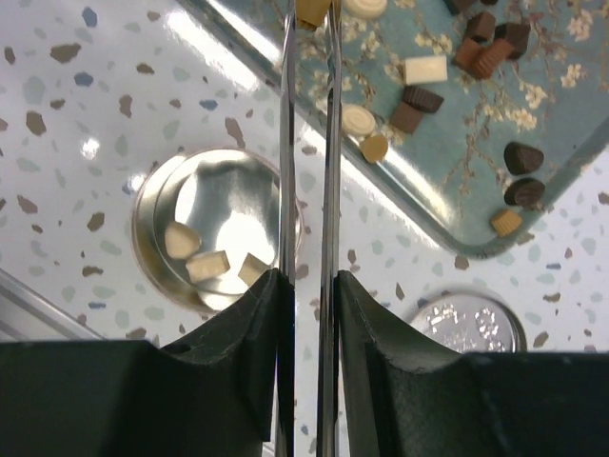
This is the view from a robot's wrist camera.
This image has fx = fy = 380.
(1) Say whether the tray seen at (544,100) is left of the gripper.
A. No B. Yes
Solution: A. No
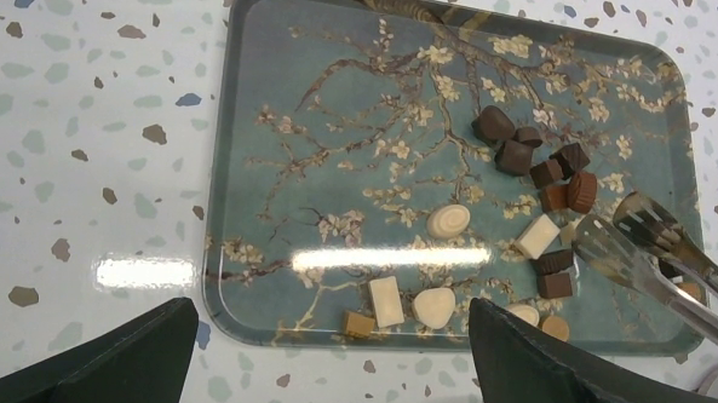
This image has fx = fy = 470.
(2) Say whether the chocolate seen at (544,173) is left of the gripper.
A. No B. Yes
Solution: A. No
